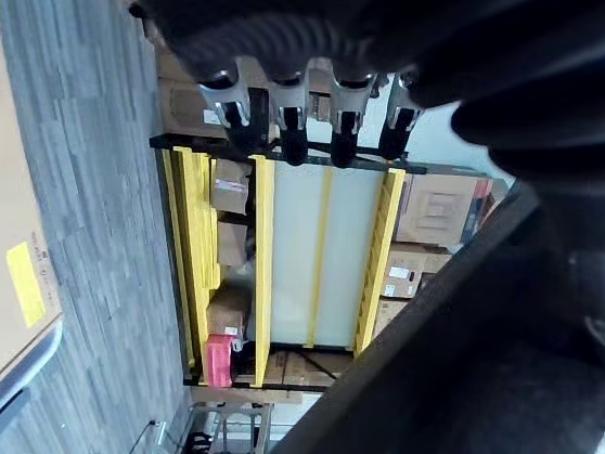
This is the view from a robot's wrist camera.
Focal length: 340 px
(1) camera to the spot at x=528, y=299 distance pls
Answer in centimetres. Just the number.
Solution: 13.7
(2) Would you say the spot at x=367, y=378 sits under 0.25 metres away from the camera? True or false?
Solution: True.
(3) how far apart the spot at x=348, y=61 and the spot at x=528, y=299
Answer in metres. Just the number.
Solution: 0.125
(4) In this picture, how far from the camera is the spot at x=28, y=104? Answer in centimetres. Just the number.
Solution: 104.5
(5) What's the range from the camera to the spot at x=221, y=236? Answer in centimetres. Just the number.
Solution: 196.0
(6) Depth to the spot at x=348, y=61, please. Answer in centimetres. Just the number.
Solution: 8.0
